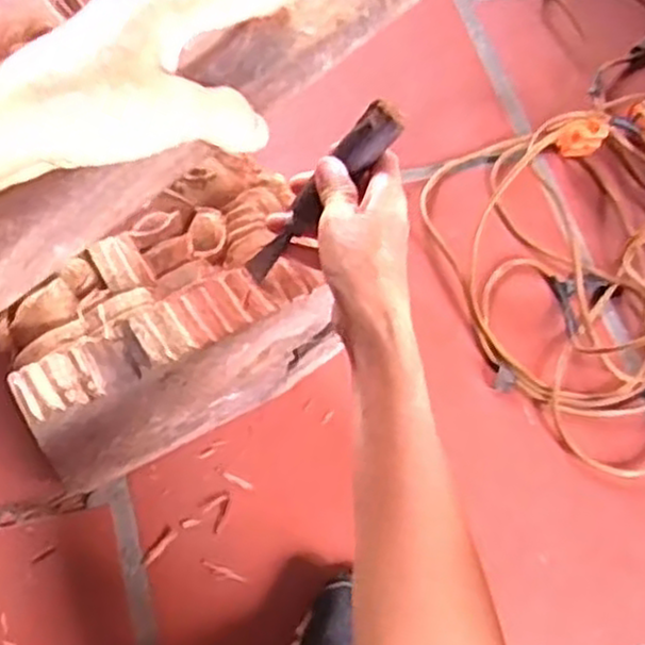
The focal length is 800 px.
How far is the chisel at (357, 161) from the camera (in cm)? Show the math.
Opposite edges: (392, 110), (255, 281)
Physical size: about 14.5 cm
Size in the image = sqrt((392 - 255)^2 + (281 - 110)^2) = 219 px
Depth = focal length * physical size / size in the image = 800 * 14.5 / 219 = 53.0 cm
